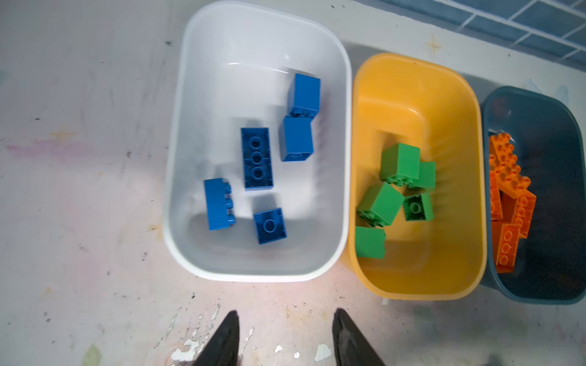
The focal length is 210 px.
1. Would the small blue brick @ (269,221) have to move rightward in the image to sit directly above or below the green brick @ (379,207)?
yes
2. To line the small blue brick @ (269,221) up vertically with the green brick @ (379,207) in the picture, must the small blue brick @ (269,221) slide to the left?
no
